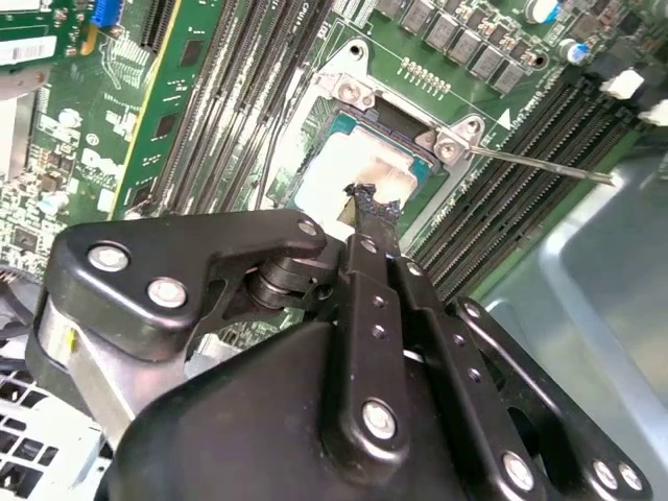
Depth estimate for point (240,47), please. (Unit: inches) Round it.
around 6 inches
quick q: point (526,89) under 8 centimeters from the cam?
no
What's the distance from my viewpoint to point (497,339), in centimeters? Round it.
around 11 centimeters
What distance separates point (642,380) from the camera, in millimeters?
around 130 millimeters
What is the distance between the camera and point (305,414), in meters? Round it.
around 0.07 meters
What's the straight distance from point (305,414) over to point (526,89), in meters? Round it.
around 0.15 meters
